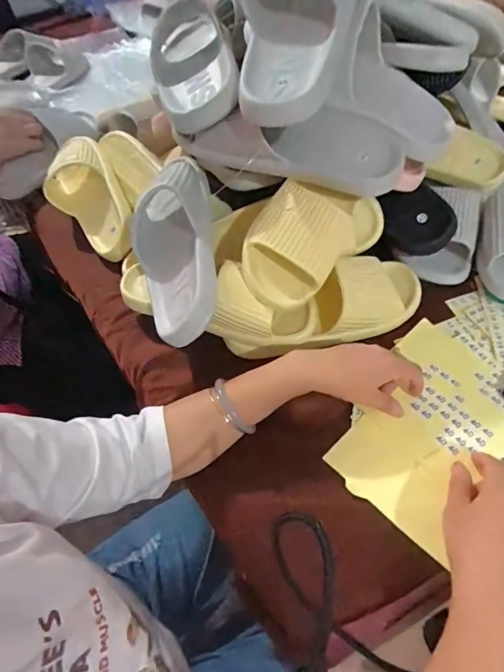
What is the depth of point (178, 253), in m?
0.423
